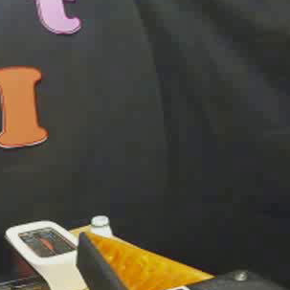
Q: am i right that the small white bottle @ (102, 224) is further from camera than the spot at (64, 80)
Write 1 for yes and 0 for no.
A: 0
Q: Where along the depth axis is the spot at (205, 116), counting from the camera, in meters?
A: About 1.093 meters.
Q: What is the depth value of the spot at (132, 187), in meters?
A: About 1.131 meters.
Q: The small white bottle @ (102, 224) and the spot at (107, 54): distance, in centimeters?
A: About 68.2 centimeters.
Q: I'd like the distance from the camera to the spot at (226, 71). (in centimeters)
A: About 101.9 centimeters.
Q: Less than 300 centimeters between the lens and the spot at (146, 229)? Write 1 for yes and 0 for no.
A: 1
